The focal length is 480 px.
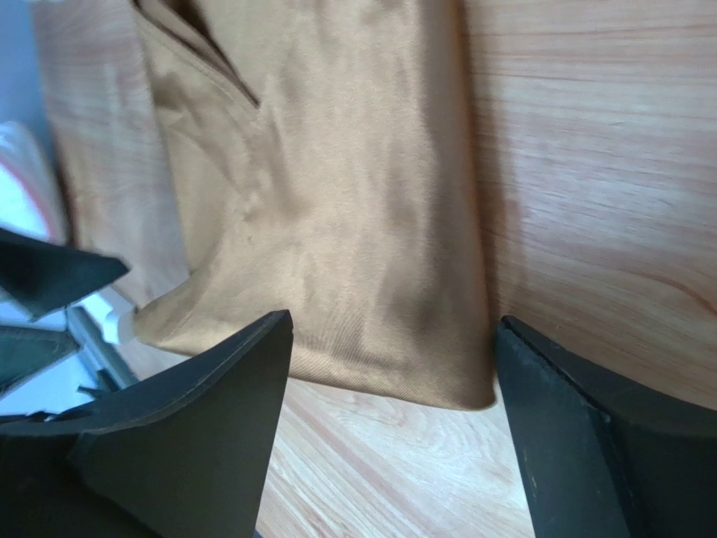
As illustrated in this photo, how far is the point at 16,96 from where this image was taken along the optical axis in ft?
2.12

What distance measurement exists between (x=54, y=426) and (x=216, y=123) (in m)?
0.23

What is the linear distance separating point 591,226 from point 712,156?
32mm

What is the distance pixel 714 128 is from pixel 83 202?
602 millimetres

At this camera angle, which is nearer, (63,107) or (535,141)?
(535,141)

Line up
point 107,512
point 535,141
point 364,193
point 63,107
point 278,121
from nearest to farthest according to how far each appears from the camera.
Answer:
point 107,512
point 535,141
point 364,193
point 278,121
point 63,107

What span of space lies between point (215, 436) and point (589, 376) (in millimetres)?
72

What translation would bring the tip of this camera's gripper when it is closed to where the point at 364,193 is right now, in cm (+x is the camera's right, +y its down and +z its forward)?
(-1.0, -4.5, 2.9)

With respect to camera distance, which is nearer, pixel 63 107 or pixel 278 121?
pixel 278 121

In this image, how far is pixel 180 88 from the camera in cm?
27.7

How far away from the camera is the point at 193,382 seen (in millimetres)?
93

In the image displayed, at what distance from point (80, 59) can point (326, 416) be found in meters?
0.43

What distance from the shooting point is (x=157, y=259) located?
1.301 feet

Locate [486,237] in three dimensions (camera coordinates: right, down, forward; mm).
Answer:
(40, -10, 149)

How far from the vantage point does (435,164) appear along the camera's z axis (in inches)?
5.87

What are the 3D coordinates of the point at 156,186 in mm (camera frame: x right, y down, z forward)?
(-149, -61, 370)

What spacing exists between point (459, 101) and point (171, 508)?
0.414 ft

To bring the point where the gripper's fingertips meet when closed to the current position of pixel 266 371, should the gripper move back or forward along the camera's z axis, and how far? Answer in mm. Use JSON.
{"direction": "back", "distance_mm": 25}

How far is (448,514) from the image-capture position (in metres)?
0.18

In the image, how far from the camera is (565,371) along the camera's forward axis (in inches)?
3.61

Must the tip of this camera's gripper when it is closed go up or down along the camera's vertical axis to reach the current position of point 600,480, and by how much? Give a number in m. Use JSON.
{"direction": "down", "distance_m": 0.018}

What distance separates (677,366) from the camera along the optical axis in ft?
0.36

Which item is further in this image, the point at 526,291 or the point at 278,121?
the point at 278,121

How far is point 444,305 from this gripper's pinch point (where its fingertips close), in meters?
0.02

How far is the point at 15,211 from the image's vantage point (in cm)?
58.4

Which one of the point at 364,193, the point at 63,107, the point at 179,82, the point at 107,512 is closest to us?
the point at 107,512

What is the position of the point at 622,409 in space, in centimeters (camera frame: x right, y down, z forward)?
(4.1, 2.2, 7.1)
